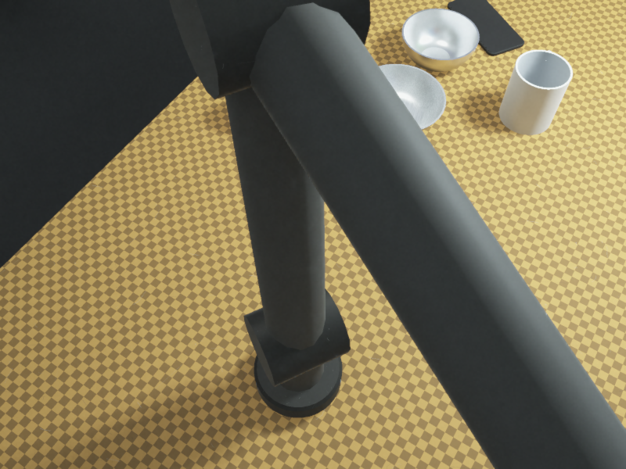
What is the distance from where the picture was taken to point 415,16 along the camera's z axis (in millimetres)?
1139

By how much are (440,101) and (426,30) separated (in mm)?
190

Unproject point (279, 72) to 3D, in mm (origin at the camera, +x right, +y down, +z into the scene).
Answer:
(-17, -85, 334)

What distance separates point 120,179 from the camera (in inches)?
39.58

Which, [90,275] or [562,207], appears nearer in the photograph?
[90,275]

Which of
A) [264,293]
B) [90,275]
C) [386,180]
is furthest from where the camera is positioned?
[90,275]

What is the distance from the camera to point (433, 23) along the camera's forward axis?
3.803 feet

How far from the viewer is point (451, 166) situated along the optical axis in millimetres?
1021

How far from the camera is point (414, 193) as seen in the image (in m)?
0.314

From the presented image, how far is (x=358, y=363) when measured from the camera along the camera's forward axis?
841 mm

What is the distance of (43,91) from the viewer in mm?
2094

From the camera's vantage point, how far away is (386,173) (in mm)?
316

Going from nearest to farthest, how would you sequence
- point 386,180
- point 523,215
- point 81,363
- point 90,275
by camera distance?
point 386,180
point 81,363
point 90,275
point 523,215

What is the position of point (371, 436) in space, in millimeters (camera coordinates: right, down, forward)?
(73, 252, 790)

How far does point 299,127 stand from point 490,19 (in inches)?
39.27

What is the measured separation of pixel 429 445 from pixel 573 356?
1.679ft

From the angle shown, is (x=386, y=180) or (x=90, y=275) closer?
(x=386, y=180)

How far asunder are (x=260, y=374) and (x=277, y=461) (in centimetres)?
10.6

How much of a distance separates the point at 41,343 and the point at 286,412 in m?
0.349

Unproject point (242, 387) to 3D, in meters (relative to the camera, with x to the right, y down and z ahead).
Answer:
(-0.091, 0.198, 0.824)

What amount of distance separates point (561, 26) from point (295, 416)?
892 millimetres

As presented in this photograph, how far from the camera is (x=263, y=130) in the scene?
0.408 meters

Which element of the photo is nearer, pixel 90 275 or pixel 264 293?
pixel 264 293
